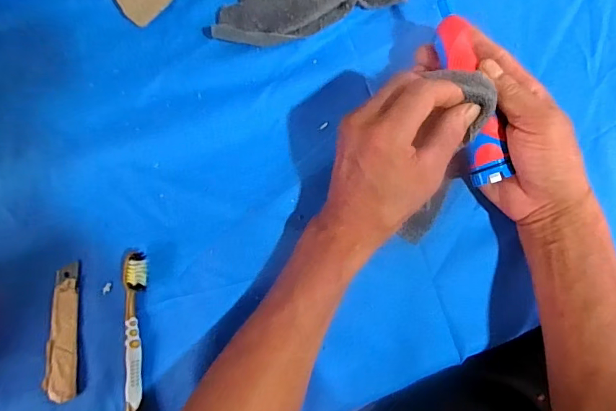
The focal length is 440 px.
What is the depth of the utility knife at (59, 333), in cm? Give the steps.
Edges: (64, 266), (59, 404)
Real size across the line of sight: about 11.4 cm
Size in the image = sqrt((64 - 59)^2 + (404 - 266)^2) = 138 px
Distance = focal length * real size / size in the image = 440 * 11.4 / 138 = 36.3 cm
